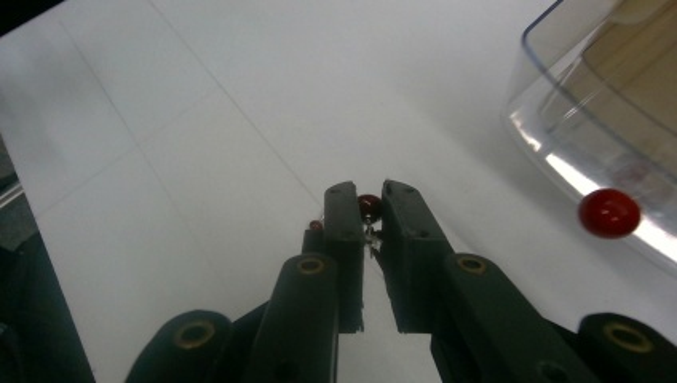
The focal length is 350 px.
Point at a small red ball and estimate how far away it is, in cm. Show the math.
Pixel: (610, 213)
Edge pixels: (609, 189), (609, 236)
Apparent span = 236 - 189 = 47 px
Actual span ~ 1.6 cm
Depth = focal length * actual span / apparent span = 350 * 1.6 / 47 = 11.9 cm
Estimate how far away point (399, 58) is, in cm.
30.4
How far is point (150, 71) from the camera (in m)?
0.34
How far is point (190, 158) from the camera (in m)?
0.30
